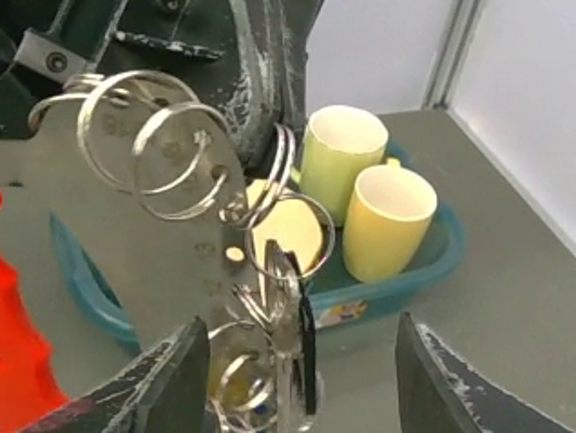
depth to the spot at pixel (336,62) (m) = 0.960
distant one of the spot at pixel (227,151), the spot at pixel (484,404) = spot at pixel (227,151)
more remote of the spot at pixel (167,390) and the spot at pixel (399,102) = spot at pixel (399,102)
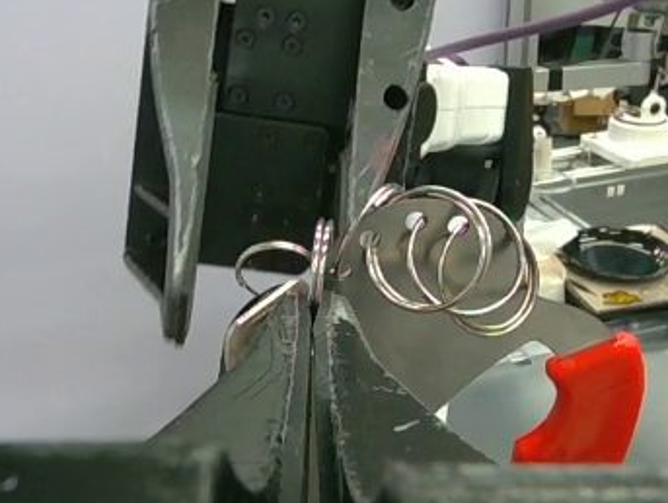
depth to the spot at pixel (312,18) (m) = 0.234
distant one of the spot at pixel (445,139), the spot at pixel (119,2) = spot at pixel (119,2)
more remote of the spot at pixel (526,287) and the spot at pixel (20,65) = spot at pixel (20,65)
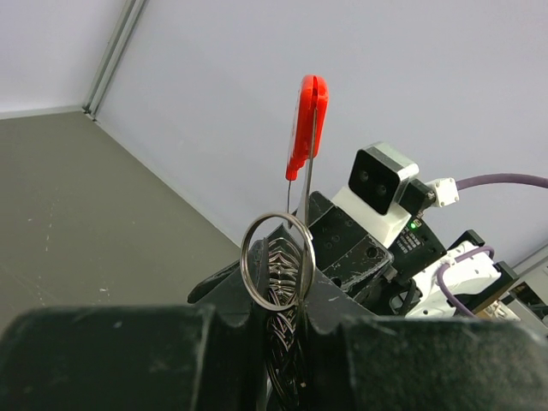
depth to the spot at pixel (494,190) (m) = 0.698
distant one of the spot at pixel (427,123), the spot at pixel (233,215) = spot at pixel (233,215)
more remote of the spot at pixel (239,116) and the spot at pixel (493,91) = spot at pixel (239,116)
